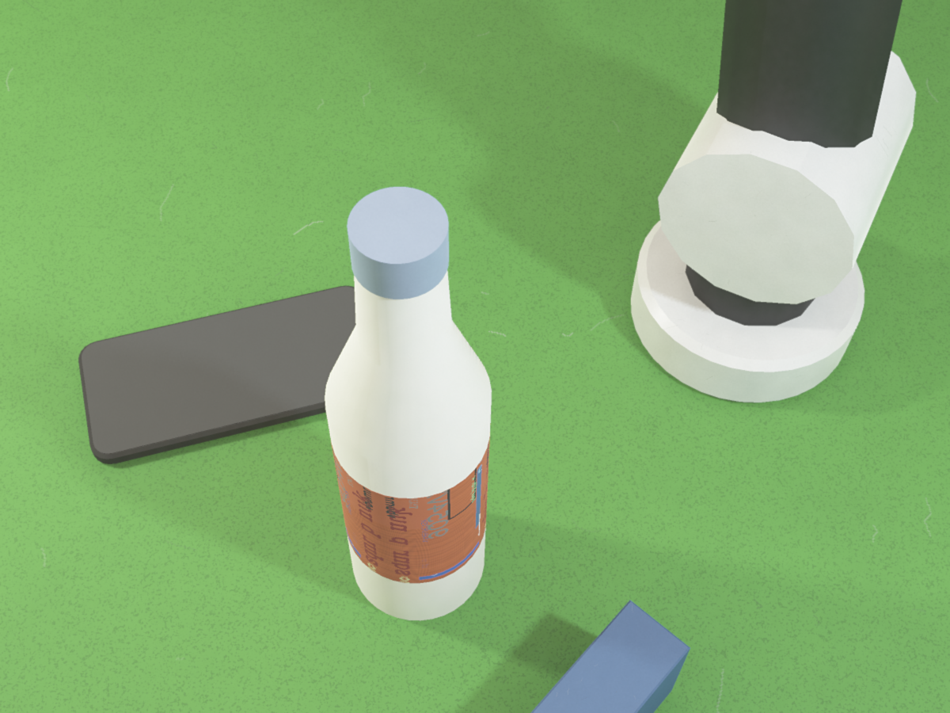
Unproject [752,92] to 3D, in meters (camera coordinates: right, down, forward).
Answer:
(0.109, -0.104, 0.471)

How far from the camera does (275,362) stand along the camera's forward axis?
23.40 inches

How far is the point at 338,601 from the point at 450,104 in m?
0.318

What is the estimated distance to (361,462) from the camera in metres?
0.420

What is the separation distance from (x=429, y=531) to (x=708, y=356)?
0.185 meters

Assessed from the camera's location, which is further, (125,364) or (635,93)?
(635,93)

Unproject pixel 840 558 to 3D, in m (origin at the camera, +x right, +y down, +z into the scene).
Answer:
(0.167, 0.093, 0.547)

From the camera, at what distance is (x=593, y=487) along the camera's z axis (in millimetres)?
566

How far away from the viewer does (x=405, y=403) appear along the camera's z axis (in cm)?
39.7

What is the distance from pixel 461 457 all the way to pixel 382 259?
102mm

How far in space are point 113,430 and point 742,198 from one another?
1.018 ft

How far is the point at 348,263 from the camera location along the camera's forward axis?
0.641 meters

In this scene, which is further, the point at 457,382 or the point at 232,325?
the point at 232,325

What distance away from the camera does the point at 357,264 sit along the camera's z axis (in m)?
0.355

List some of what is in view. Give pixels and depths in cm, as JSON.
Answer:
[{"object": "phone", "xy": [213, 375], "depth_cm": 59.0}]

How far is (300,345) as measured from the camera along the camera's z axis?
0.600m

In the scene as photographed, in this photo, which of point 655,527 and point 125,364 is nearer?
point 655,527

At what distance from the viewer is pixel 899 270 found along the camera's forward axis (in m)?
0.643
